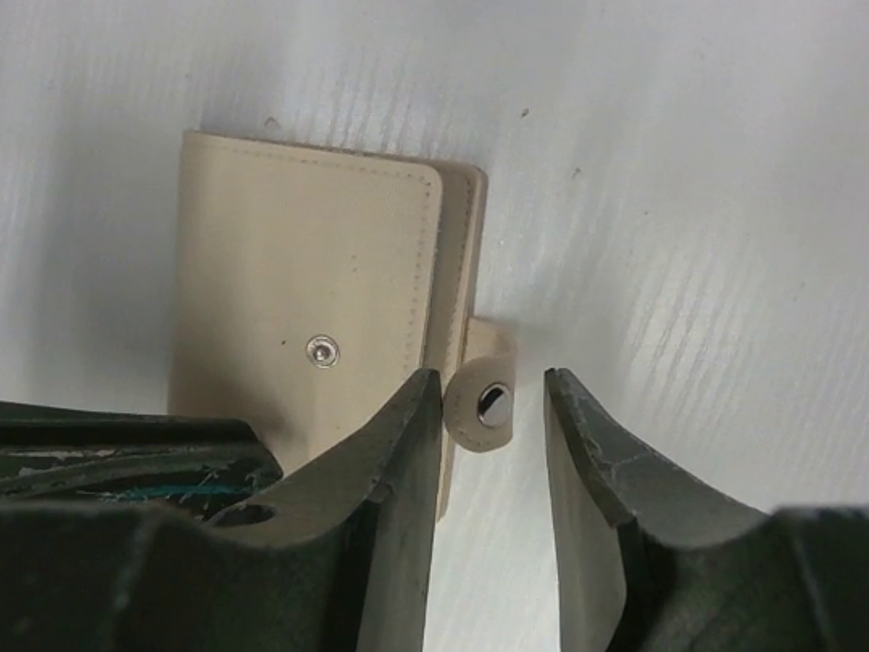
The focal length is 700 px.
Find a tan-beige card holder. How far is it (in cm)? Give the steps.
Position in the image: (328, 236)
Opposite edges: (177, 305), (513, 345)
Size in pixels = √((513 − 177)² + (345 − 305)²) = 338 px
Physical size ≈ 9.3 cm
Distance = focal length × physical size ÷ size in pixels = 700 × 9.3 ÷ 338 = 19.3 cm
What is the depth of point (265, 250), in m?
0.185
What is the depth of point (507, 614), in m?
0.206
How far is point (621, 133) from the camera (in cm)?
18.3
